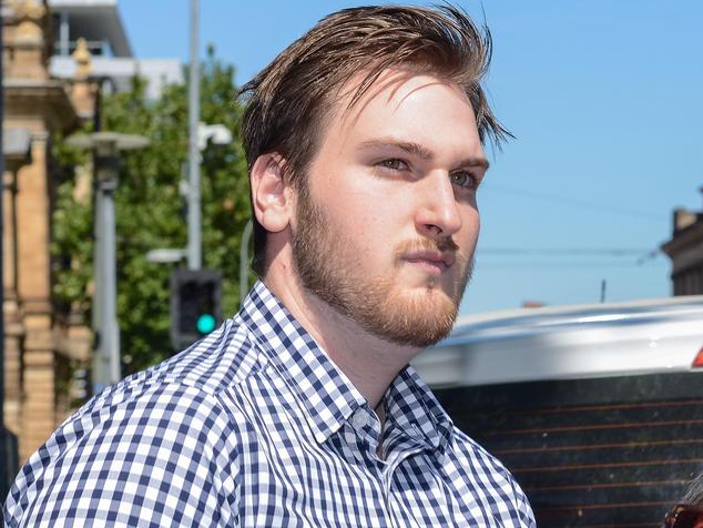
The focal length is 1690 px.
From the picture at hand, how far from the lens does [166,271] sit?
49.9 m

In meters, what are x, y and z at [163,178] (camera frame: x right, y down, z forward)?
(-5.86, -2.68, 52.66)

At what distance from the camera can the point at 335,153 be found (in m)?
2.65

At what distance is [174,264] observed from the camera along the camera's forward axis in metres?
48.7

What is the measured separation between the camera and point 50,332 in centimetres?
5731

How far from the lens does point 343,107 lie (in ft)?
8.70

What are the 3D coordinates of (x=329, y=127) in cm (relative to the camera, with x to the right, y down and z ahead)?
(-3, -22, 267)

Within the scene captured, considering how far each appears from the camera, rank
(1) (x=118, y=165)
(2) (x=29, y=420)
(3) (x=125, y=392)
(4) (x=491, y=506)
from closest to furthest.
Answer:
(3) (x=125, y=392)
(4) (x=491, y=506)
(1) (x=118, y=165)
(2) (x=29, y=420)

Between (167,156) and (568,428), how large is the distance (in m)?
48.1

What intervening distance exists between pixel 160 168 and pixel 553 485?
47999mm

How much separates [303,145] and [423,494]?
587 mm

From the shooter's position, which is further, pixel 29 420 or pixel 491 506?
pixel 29 420

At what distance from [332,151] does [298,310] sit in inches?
10.5

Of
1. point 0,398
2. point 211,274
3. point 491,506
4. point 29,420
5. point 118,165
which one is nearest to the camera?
point 491,506

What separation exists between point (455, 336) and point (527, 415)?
1.44ft

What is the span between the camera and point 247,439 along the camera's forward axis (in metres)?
2.37

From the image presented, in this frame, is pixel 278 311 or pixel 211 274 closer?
pixel 278 311

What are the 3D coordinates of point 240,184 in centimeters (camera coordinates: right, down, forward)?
(-334, -238, 5066)

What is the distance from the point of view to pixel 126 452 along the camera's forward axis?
88.8 inches

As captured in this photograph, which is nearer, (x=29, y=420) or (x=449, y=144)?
(x=449, y=144)

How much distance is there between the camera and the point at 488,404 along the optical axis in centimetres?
530

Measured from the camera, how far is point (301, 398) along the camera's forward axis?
2.59 m

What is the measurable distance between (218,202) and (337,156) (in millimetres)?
48139
